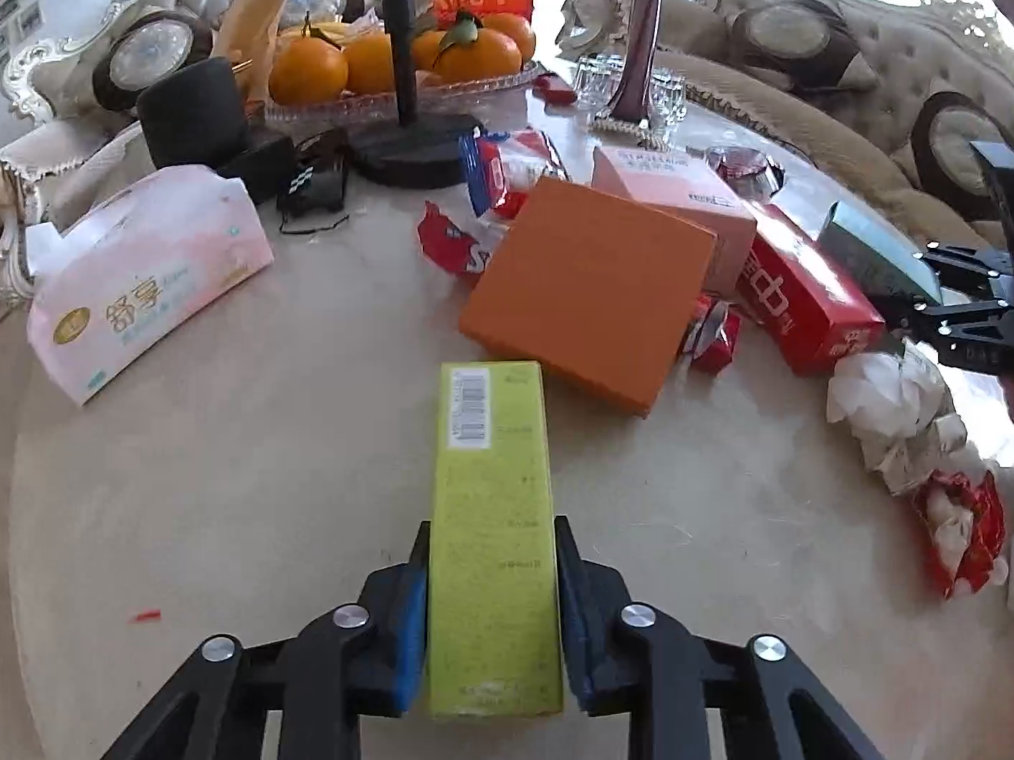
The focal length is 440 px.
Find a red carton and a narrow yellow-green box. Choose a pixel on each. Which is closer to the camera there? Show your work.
Red carton: pixel (809, 295), depth: about 14.3 cm
Narrow yellow-green box: pixel (494, 539), depth: about 9.9 cm
Depths: 9.9 < 14.3
Closer to the camera: narrow yellow-green box
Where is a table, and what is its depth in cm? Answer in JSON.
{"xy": [243, 503], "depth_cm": 13.2}
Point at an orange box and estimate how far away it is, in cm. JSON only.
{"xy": [587, 295], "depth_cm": 13.2}
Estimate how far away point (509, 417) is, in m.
0.12
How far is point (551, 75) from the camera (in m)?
0.42
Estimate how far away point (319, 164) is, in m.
0.25
